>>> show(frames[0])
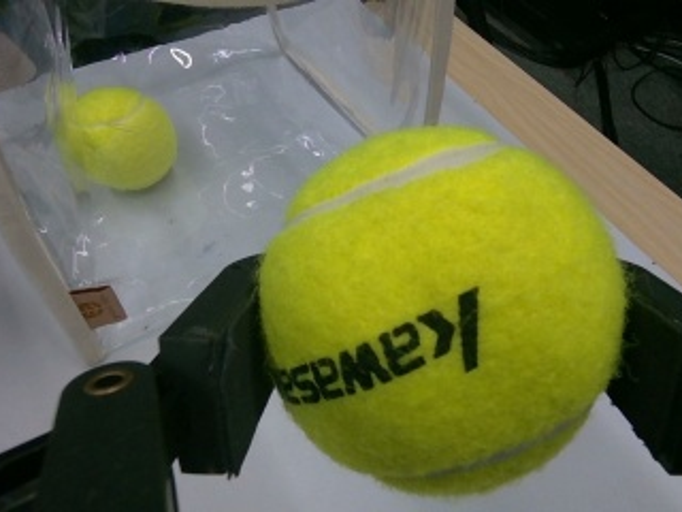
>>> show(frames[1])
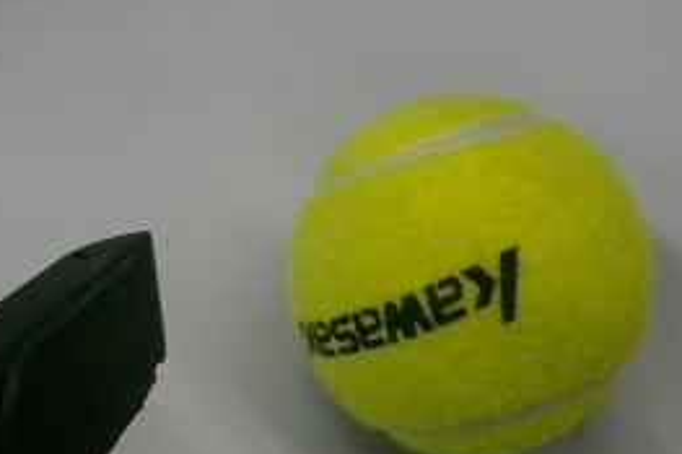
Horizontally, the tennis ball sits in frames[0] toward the right.
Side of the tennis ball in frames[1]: right.
